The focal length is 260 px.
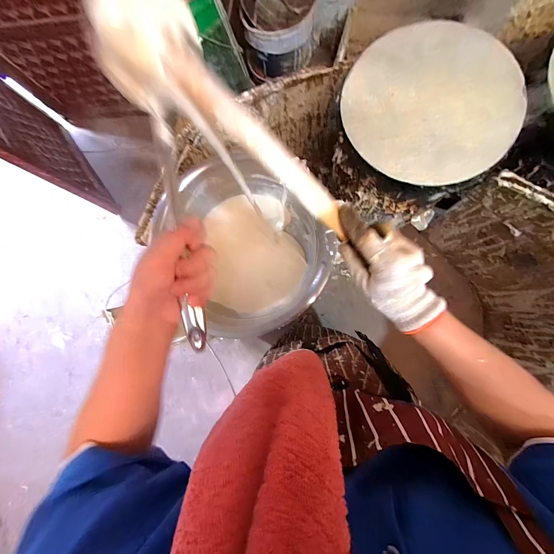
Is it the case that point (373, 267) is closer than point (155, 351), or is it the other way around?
point (155, 351)

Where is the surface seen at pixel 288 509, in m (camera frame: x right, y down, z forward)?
(0.006, 0.135, 0.153)

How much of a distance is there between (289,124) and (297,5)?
0.376 m

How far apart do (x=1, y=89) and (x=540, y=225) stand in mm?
2418

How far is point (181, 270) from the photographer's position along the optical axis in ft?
0.827

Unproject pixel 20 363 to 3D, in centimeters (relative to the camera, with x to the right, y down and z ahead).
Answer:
(-165.1, 55.6, 169.5)

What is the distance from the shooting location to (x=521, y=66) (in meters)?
0.594

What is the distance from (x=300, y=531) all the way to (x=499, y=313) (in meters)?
1.488

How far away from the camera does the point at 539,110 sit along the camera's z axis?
54.4cm

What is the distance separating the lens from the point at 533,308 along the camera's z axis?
95.4 cm

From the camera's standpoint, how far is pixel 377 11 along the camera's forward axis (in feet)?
4.159

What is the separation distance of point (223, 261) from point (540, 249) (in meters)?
0.965

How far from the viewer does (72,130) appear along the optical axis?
1801 millimetres

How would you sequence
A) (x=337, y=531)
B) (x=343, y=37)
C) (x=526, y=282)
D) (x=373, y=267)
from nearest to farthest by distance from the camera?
(x=337, y=531) < (x=373, y=267) < (x=526, y=282) < (x=343, y=37)

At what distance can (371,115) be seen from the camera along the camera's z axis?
60.5 cm

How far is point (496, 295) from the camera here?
1.198 metres

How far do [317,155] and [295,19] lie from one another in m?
0.499

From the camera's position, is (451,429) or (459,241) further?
(459,241)

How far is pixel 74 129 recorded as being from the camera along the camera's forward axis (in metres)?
1.807

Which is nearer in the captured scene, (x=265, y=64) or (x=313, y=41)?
(x=265, y=64)

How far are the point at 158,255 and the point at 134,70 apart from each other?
172 millimetres

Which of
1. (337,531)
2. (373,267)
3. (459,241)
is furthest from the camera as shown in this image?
(459,241)

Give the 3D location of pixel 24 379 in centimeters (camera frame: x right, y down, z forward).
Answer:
(-163.9, 66.6, 171.3)
